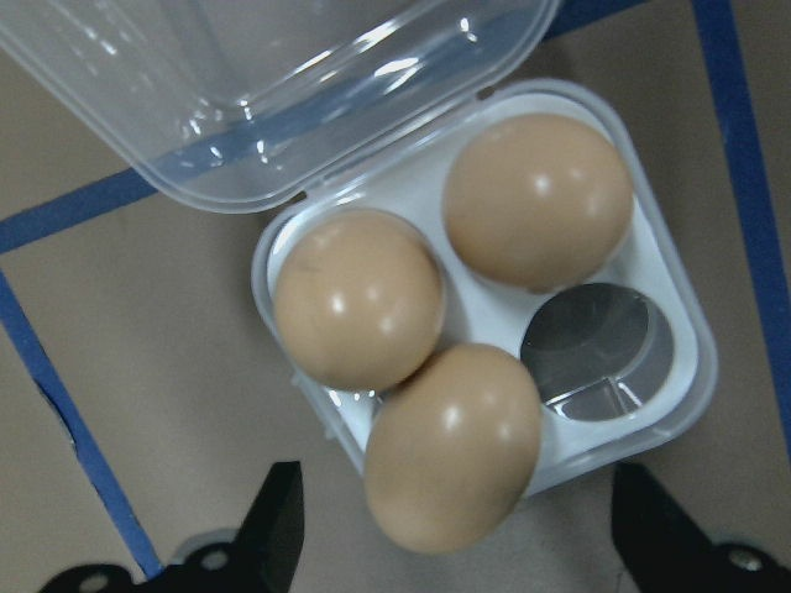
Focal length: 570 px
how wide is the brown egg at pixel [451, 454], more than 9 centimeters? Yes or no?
No
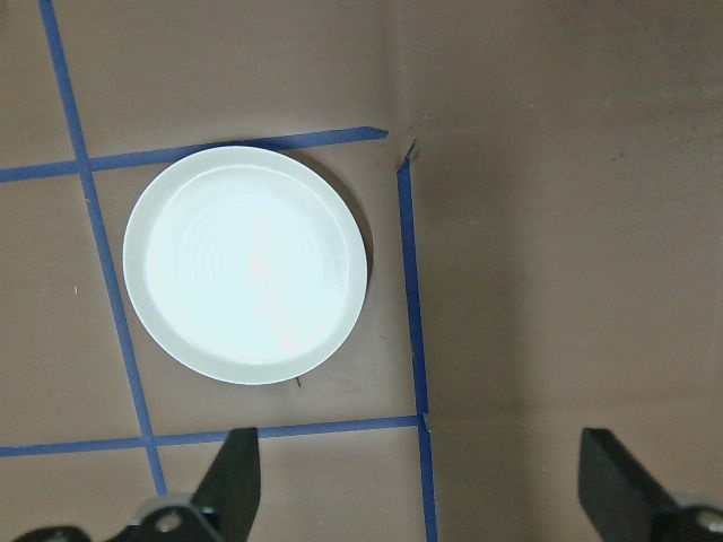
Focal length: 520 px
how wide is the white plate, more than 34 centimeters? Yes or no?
No
